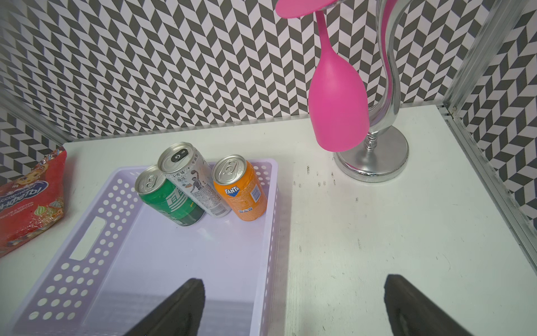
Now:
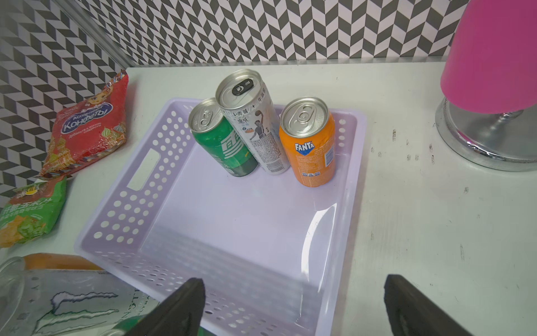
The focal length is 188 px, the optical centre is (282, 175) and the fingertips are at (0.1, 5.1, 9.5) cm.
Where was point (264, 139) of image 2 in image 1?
[203, 190]
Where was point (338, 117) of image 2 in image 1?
[259, 165]
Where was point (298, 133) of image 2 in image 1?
[226, 181]
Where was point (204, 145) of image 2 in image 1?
[151, 204]
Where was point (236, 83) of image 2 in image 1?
[174, 153]
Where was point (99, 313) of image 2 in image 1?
out of view
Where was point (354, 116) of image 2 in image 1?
[269, 162]
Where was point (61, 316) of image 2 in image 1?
out of view
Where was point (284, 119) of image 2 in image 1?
[215, 173]
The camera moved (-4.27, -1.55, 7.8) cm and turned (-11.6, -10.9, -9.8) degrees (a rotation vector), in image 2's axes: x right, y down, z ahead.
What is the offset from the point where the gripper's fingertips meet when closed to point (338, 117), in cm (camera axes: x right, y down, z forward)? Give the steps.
In image 1: (259, 165)
Lens distortion: small
With the camera's turn undone = (259, 165) rotated by (11.6, 10.9, 9.8) degrees = (300, 125)
Shift in x = 300 - 338 = -38 px
Pixels from centre = 300 - 282 = 18 px
Depth = (focal length · move right - pixels from centre · move ahead) / shift = (188 · (-4.27) - 18 · 7.8) / (-38) = (-802.76 - 140.4) / (-38) = -943.16 / (-38) = 24.8 cm
Right of the camera ≈ 7.3 cm
Down from the camera ≈ -7.2 cm
From the fingertips = (right, down, depth) - fingertips = (7.3, -7.2, 24.8) - (0.1, 5.1, 9.5) = (7.2, -12.3, 15.3) cm
Between the fingers? no
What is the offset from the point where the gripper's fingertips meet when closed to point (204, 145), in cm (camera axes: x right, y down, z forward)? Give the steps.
In image 1: (151, 204)
Lens distortion: small
With the camera's turn undone = (151, 204) rotated by (11.6, 10.9, 9.8) degrees = (199, 147)
Shift in x = 199 - 204 = -5 px, too small to triangulate
Depth by eye ≈ 24.8 cm
Right of the camera ≈ -10.4 cm
Down from the camera ≈ -3.7 cm
From the fingertips = (right, down, depth) - fingertips = (-10.4, -3.7, 24.8) - (0.1, 5.1, 9.5) = (-10.5, -8.8, 15.3) cm
Between the fingers? no
